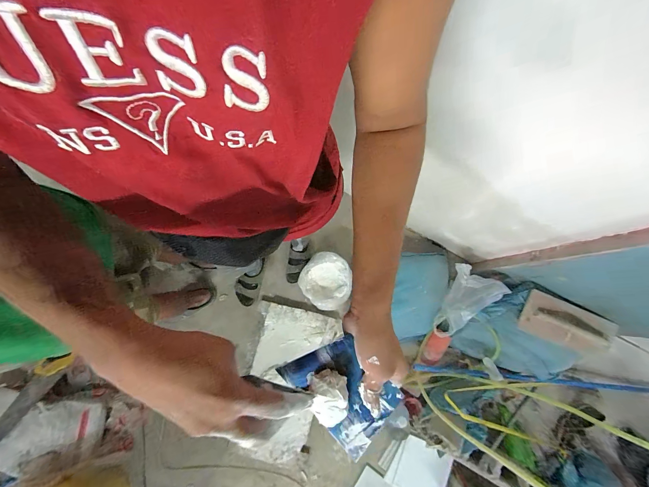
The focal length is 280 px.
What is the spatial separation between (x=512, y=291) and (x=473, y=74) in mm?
818

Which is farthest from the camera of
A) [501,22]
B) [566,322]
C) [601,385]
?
[601,385]

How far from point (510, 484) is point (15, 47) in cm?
147.5

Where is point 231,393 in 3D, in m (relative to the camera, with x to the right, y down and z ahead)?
(-0.073, 0.117, 0.220)

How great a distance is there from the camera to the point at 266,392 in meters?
0.238

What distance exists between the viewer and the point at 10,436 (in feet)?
3.247

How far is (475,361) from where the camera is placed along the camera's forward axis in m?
1.191

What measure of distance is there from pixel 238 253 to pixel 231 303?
0.895 meters

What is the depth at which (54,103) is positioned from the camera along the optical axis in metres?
0.156

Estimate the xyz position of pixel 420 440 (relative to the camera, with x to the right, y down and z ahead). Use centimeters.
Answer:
(38.5, 79.1, 112.7)

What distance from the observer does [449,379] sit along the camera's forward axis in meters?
1.141

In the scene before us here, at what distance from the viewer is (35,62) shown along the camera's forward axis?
0.137 m

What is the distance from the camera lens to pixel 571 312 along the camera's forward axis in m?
1.003

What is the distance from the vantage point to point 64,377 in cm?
112.6

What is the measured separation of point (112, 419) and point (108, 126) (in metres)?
1.426

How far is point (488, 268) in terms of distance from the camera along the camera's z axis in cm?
112.5

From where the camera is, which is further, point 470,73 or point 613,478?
point 613,478

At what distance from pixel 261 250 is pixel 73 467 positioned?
126.3 cm

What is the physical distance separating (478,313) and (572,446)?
68.8cm

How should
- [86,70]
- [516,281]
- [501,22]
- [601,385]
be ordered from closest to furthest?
[86,70] → [501,22] → [516,281] → [601,385]

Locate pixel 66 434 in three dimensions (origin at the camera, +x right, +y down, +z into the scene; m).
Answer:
(-0.945, 0.701, 1.032)

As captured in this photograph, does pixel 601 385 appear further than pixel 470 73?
Yes

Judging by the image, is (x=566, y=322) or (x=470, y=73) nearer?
(x=470, y=73)
